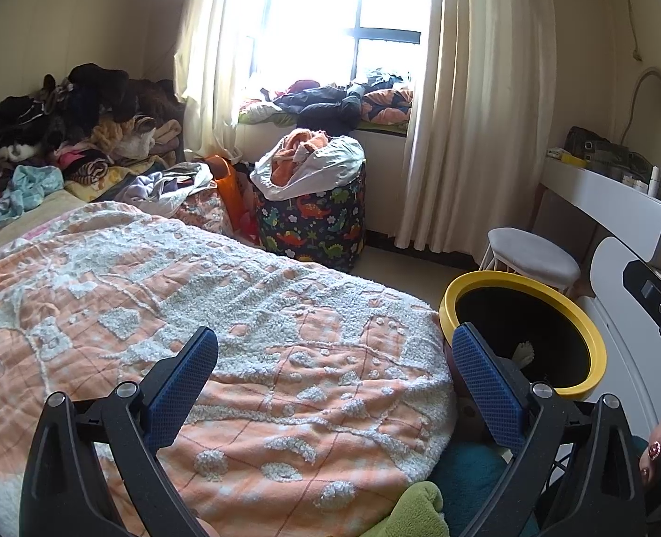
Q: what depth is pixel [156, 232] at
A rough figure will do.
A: Approximately 48 cm.
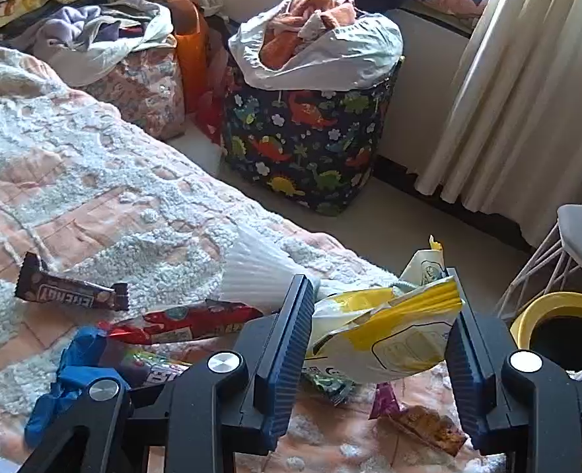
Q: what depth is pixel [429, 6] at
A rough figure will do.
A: Approximately 115 cm.
